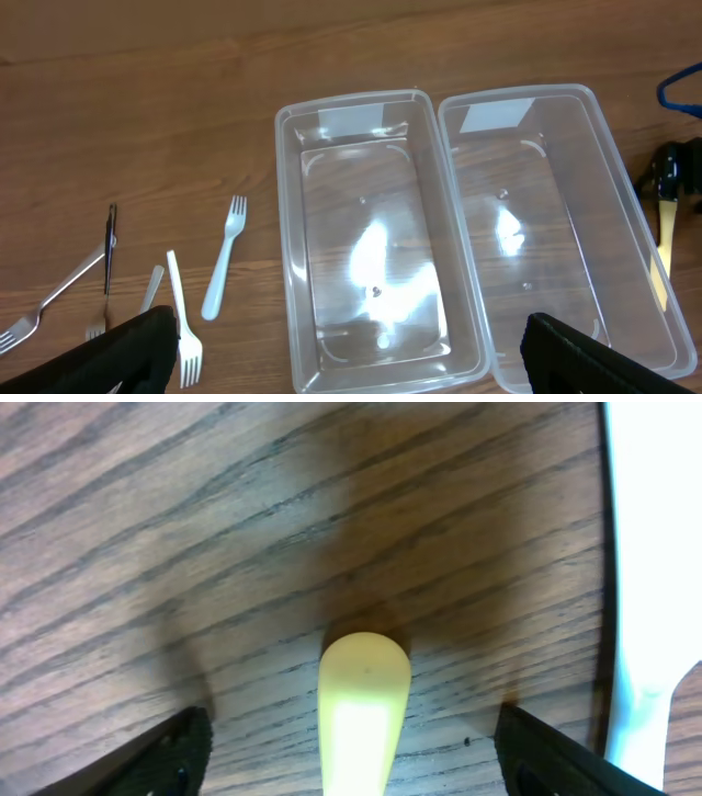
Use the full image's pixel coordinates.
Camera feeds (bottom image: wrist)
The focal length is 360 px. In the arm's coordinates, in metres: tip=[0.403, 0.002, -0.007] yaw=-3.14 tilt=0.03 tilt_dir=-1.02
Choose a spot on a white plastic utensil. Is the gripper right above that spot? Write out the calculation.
White plastic utensil: at (648, 567)
Spot straight below the gripper: (347, 727)
Gap right in the image ≈ 0.065 m
Gap up in the image ≈ 0.046 m
Image right, in the arm's axes = (cos(yaw), sin(yaw)) = (cos(-3.14), sin(-3.14)) = (-1.000, -0.002)
Image up, in the arm's axes = (-sin(yaw), cos(yaw)) = (0.002, -1.000)
Move = gap right × image right + gap up × image up = 0.065 × (-1.000, -0.002) + 0.046 × (0.002, -1.000) = (-0.065, -0.046) m
Goal = tip + move = (0.403, 0.002) + (-0.065, -0.046) = (0.338, -0.044) m
Distance to move = √((-0.065)² + (-0.046)²) = 0.080 m
Lined up (within 0.02 m)? 0.080 ≥ 0.02, so no
